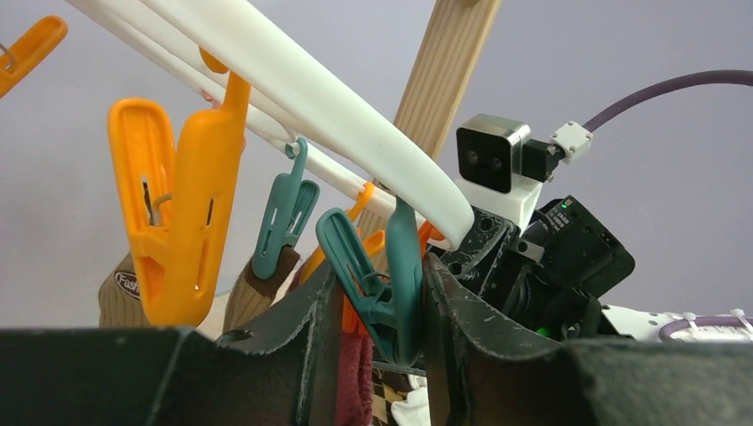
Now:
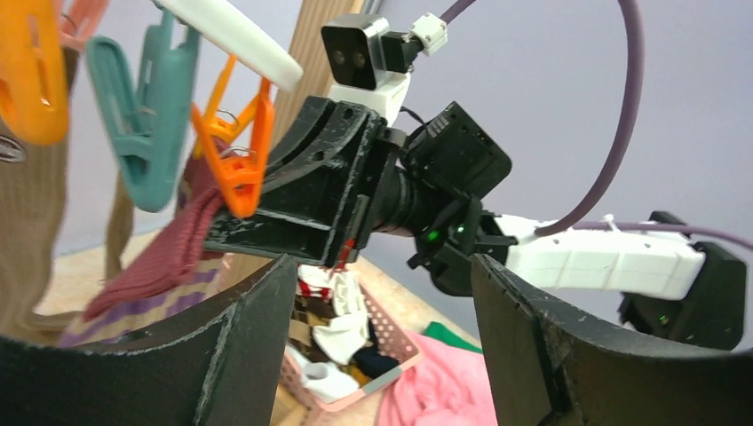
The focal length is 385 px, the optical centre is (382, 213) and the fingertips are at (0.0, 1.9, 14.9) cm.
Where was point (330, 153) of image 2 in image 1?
[468, 266]
